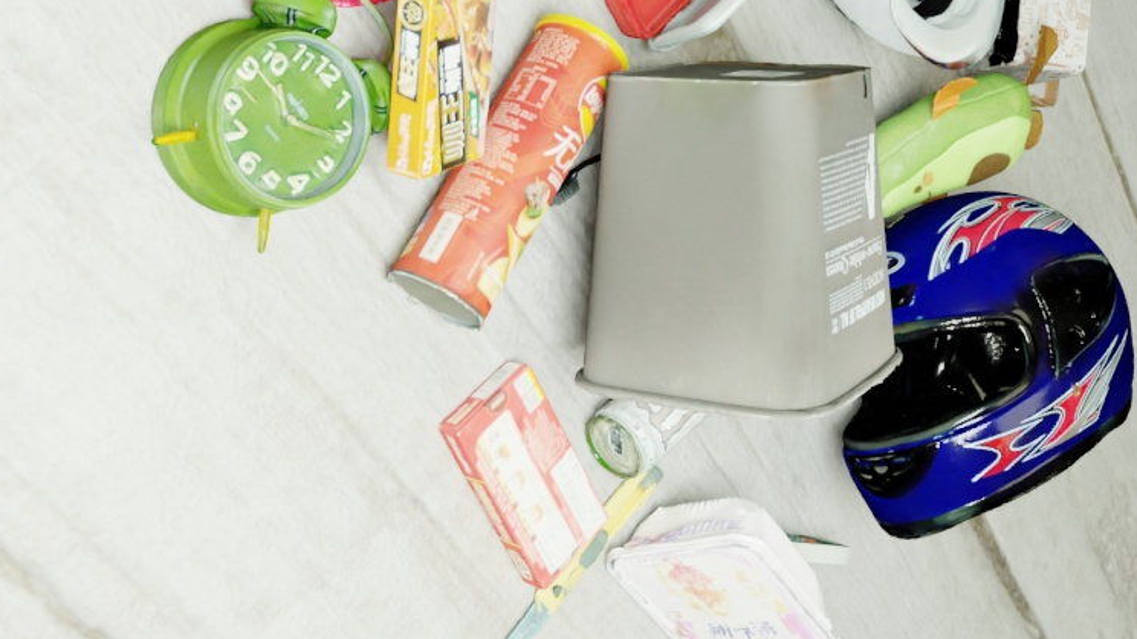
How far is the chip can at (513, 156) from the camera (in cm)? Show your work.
Edge pixels: (601, 29), (430, 309)
True size parallel to the image plane ≈ 21.9 cm
Apparent size = √((601 − 430)² + (309 − 29)²) = 328 px
Focal length ≈ 1400 px
Distance from the camera = focal length × true size ÷ apparent size = 1400 × 21.9 ÷ 328 = 93.5 cm
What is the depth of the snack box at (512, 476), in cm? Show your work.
Edge pixels: (476, 387), (572, 560)
True size parallel to the image plane ≈ 14.0 cm
Apparent size = √((572 − 476)² + (560 − 387)²) = 198 px
Distance from the camera = focal length × true size ÷ apparent size = 1400 × 14.0 ÷ 198 = 99.0 cm
